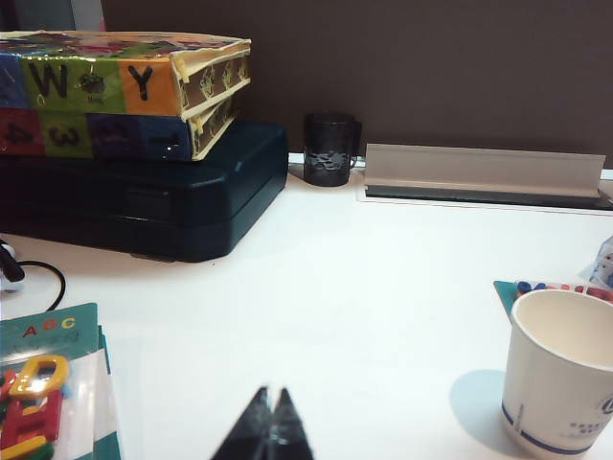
1. What's the 3D distance the surface at column 483, row 146 to the surface at column 96, row 391?
My estimate is 0.65 meters.
2. For this image, determine the depth of the surface at column 216, row 304.
About 0.40 meters from the camera.
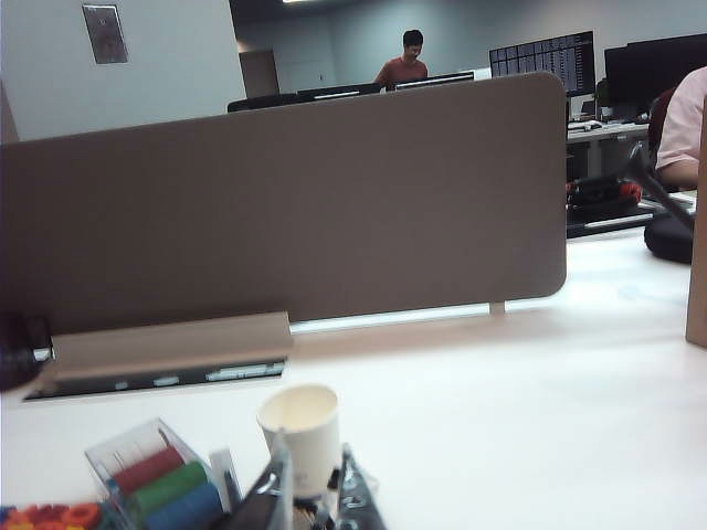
3. What's the 3D distance the surface at column 624, row 81 to the surface at column 540, row 22?
My estimate is 1.48 meters.
4. For this image, determine the depth of the surface at column 540, row 22.
About 4.91 meters from the camera.
